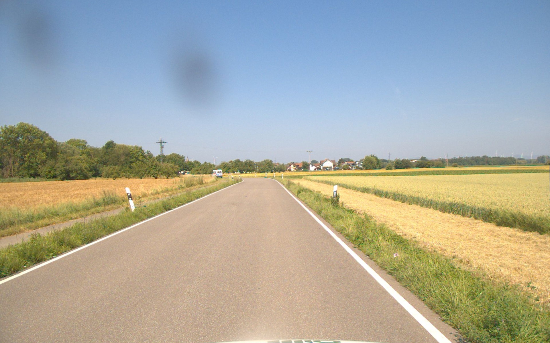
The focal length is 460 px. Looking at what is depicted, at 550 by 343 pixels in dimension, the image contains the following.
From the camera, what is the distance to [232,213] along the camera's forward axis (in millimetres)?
16743

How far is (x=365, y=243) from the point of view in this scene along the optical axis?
30.7ft

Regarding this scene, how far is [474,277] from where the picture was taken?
20.9 feet

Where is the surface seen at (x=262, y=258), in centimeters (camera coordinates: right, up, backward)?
(-29, -150, -804)

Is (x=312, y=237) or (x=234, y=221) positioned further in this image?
(x=234, y=221)

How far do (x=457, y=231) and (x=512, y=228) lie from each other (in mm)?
2351

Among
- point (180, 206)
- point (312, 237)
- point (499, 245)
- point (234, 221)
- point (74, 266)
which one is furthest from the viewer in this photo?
point (180, 206)

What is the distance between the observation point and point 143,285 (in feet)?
20.9

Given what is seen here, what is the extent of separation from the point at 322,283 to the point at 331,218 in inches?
303

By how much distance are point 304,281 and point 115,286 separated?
2.59 metres

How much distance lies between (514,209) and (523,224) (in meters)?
0.81

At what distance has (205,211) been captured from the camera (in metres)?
18.3

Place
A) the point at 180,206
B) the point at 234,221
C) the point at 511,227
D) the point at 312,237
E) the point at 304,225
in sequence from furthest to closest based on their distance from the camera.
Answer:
the point at 180,206
the point at 511,227
the point at 234,221
the point at 304,225
the point at 312,237

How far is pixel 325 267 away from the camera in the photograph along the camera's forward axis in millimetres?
7390

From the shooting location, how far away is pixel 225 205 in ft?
69.6

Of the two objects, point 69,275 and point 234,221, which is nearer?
point 69,275

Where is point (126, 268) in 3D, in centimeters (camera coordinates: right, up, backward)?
(-250, -155, -754)

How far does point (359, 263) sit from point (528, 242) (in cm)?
727

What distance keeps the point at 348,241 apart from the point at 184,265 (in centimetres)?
402

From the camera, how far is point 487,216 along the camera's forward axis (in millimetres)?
17564

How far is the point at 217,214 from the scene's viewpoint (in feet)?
53.7

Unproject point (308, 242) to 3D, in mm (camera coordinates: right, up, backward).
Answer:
(614, -1501, -9872)

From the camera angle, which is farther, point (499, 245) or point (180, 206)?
point (180, 206)
